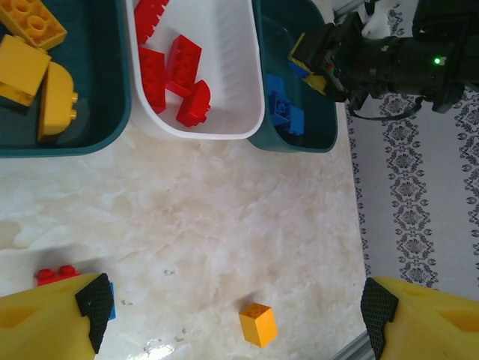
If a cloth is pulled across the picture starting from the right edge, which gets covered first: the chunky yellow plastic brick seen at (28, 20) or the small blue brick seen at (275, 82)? The small blue brick.
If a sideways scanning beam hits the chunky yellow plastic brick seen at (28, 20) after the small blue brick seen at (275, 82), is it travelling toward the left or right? Left.
